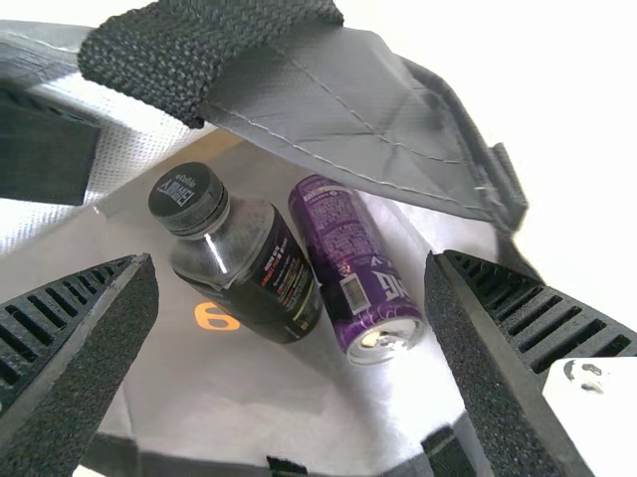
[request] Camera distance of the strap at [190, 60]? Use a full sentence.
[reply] The strap at [190, 60] is at a depth of 3 inches.
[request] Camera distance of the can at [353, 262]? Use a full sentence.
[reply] The can at [353, 262] is at a depth of 11 inches.
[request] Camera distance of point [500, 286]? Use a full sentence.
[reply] Point [500, 286] is at a depth of 4 inches.
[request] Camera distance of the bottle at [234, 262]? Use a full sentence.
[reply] The bottle at [234, 262] is at a depth of 9 inches.
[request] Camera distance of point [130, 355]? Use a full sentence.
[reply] Point [130, 355] is at a depth of 4 inches.
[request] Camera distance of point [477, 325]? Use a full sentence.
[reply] Point [477, 325] is at a depth of 3 inches.
